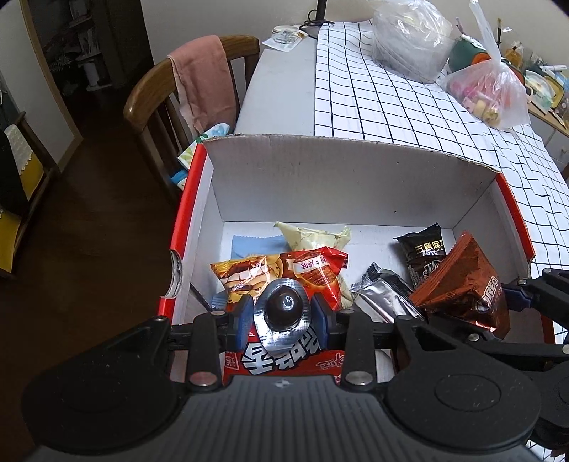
<question>In this picture, how far from the camera is the point at <499, 163>? Round it.</question>
<answer>35 cm.</answer>
<question>In this picture, how far from the camera is the point at <292, 165>? Round it.</question>
<answer>21 cm.</answer>
<question>In this picture, how far from the camera is the point at <121, 121>? Round it.</question>
<answer>157 cm.</answer>
<question>In this picture, how far from the camera is the point at <485, 261>? Round it.</question>
<answer>15 cm.</answer>
<question>In this picture, how far from the camera is the point at <92, 284>? Round it.</question>
<answer>95 cm.</answer>
<question>In this picture, how far from the camera is the point at <287, 292>? Round it.</question>
<answer>15 cm.</answer>
<question>Estimate how far the point at <499, 163> lies from the point at <292, 165> in the physical scene. Round it.</question>
<answer>42 cm.</answer>
<question>Give me the depth of the point at <420, 219>. Round it.</question>
<answer>26 cm.</answer>
